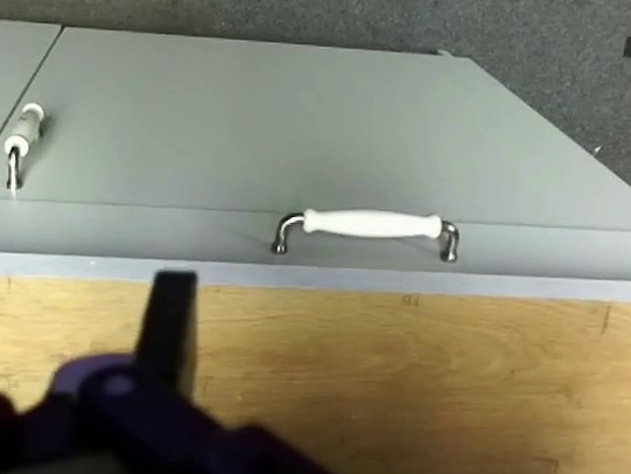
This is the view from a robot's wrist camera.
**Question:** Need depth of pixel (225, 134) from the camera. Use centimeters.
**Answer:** 77.1 centimeters.

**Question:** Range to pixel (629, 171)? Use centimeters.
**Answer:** 150.9 centimeters.

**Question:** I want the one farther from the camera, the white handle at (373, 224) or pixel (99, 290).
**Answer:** The white handle at (373, 224).

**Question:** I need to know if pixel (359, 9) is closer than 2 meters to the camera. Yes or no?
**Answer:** Yes.

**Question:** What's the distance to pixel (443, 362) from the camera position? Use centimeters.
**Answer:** 53.3 centimeters.

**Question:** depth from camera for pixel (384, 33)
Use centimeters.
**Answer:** 134.0 centimeters.

